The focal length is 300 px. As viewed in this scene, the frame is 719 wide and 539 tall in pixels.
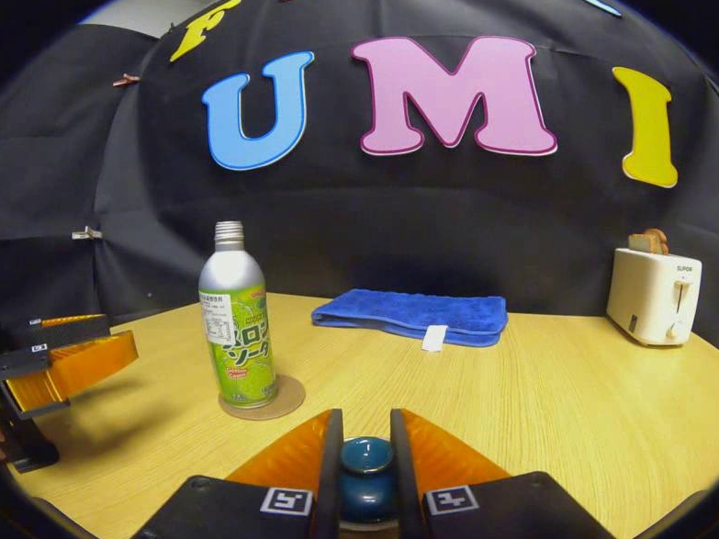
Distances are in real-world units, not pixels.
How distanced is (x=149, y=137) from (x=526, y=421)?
1.152 meters

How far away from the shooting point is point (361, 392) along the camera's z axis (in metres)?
0.306

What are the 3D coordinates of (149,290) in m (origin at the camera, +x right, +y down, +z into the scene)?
(-0.630, 0.061, 0.717)

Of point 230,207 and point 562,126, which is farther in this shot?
point 230,207

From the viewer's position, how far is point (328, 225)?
2.114 feet

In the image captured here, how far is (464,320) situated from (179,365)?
18.78 inches

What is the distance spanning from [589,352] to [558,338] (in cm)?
8.0

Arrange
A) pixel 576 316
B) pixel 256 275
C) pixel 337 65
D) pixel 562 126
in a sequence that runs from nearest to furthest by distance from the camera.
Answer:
pixel 256 275 < pixel 562 126 < pixel 337 65 < pixel 576 316

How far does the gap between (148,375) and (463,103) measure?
723 millimetres

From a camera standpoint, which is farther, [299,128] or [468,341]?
[299,128]

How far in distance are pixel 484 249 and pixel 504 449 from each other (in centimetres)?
45.2

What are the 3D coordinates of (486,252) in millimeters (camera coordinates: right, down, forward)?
(256, -42, 556)

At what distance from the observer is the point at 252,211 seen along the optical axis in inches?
27.02

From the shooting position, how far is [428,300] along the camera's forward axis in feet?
2.036

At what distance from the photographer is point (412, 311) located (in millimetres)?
565

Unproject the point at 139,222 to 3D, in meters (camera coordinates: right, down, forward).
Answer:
(-0.654, -0.169, 0.687)

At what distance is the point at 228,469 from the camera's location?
16.3 centimetres

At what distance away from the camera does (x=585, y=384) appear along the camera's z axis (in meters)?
0.257

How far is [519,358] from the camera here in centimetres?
36.7

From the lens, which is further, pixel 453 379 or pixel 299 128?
pixel 299 128

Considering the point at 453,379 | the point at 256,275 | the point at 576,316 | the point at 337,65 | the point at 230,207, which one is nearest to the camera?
the point at 256,275

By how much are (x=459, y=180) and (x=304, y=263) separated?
1.358 ft

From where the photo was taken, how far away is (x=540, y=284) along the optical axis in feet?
1.759
